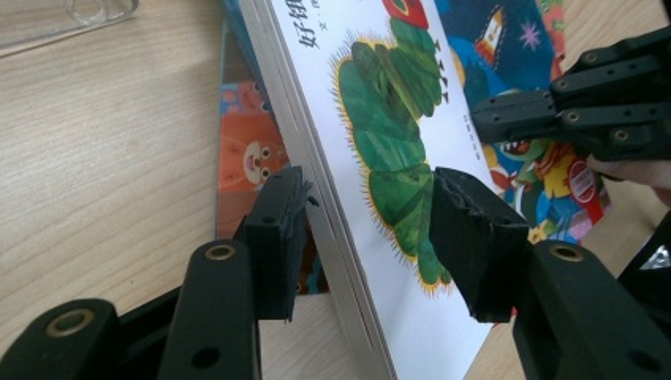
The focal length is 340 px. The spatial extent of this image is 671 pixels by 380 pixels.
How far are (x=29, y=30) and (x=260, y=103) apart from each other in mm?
98

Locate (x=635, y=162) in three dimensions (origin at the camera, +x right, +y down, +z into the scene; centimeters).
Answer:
(16.5, -1.5, 18.6)

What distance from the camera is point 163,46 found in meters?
0.164

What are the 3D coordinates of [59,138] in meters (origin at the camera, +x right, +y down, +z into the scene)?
(-0.116, -0.021, 0.143)

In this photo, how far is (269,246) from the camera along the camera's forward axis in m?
0.076

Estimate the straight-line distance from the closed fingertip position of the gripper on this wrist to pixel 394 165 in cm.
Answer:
3.5

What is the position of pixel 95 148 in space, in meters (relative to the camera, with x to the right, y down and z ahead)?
(-0.104, -0.018, 0.149)

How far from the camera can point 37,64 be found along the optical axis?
0.142 metres

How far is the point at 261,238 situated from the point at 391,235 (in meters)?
0.064

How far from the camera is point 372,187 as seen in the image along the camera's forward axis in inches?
4.92

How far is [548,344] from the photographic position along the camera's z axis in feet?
0.221

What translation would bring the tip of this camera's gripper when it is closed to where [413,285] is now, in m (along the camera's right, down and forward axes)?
(0.020, 0.030, 0.018)

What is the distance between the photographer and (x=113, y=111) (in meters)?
0.153

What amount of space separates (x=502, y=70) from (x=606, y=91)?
60 mm

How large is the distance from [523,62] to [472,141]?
0.293 feet

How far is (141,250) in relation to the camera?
15.3 cm

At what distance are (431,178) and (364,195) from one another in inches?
2.15

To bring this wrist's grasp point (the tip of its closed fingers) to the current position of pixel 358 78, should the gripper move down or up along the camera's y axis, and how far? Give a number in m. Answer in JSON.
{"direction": "up", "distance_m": 0.050}

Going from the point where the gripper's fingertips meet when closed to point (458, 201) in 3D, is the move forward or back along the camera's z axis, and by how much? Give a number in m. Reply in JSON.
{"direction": "back", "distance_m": 0.023}

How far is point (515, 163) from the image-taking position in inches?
8.62

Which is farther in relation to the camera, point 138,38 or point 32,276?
point 138,38

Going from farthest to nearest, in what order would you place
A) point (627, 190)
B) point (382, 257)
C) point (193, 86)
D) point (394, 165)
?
1. point (627, 190)
2. point (193, 86)
3. point (394, 165)
4. point (382, 257)

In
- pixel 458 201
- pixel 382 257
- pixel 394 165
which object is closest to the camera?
pixel 458 201

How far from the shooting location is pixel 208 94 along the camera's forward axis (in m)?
0.171

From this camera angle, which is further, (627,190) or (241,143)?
(627,190)

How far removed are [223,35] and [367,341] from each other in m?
0.146

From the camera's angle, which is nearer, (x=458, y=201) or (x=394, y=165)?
(x=458, y=201)
